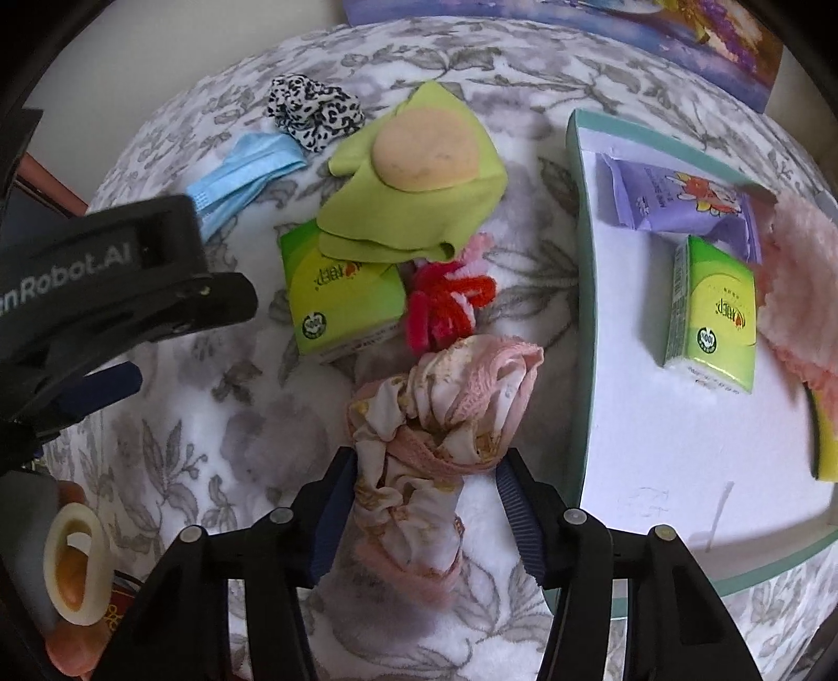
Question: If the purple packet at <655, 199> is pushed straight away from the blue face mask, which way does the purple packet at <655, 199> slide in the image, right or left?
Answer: right

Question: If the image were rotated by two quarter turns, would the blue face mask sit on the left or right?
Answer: right

